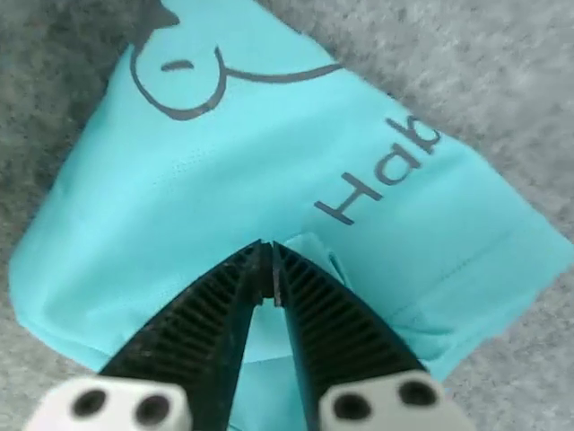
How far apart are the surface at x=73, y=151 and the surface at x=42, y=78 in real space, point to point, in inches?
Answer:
1.1 in
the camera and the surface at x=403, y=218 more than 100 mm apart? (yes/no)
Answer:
Yes
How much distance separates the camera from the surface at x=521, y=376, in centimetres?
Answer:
20.1 cm
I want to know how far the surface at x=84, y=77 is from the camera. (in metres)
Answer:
0.146 m
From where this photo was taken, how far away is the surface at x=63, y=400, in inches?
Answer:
2.9 in
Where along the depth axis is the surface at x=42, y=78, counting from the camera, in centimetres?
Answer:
14.6 cm
